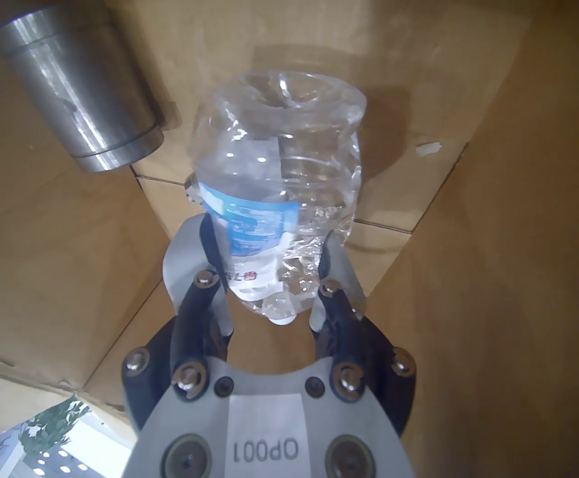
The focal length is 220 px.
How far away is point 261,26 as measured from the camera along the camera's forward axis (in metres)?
0.089

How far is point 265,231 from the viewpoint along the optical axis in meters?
0.101

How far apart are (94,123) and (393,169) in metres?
0.156

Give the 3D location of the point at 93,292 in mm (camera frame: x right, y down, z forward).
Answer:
(-146, 46, 168)

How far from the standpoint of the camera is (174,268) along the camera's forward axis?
3.70 inches

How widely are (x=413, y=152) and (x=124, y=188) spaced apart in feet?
0.682

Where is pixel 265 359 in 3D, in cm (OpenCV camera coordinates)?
(-0.9, 11.4, 19.7)

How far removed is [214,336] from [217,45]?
0.422 feet

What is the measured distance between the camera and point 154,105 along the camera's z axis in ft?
0.428

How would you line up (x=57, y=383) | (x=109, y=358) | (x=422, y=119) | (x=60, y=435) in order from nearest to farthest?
(x=422, y=119) → (x=57, y=383) → (x=109, y=358) → (x=60, y=435)

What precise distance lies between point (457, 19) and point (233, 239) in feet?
0.407

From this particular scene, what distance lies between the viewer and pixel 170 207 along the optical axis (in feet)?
0.666

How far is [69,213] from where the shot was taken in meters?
0.137

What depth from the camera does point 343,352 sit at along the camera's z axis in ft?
0.217

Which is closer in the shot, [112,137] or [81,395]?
[112,137]

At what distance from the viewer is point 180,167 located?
162mm

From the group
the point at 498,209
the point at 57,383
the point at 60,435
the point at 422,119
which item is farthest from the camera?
the point at 60,435

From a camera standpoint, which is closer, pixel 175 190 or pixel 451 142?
pixel 451 142

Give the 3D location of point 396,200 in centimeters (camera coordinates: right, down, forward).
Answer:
(7.4, -2.1, 12.9)

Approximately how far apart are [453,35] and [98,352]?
1.009ft

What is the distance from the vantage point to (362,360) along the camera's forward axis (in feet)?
0.214

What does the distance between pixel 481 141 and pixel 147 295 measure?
0.284 m

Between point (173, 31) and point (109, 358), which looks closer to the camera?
point (173, 31)
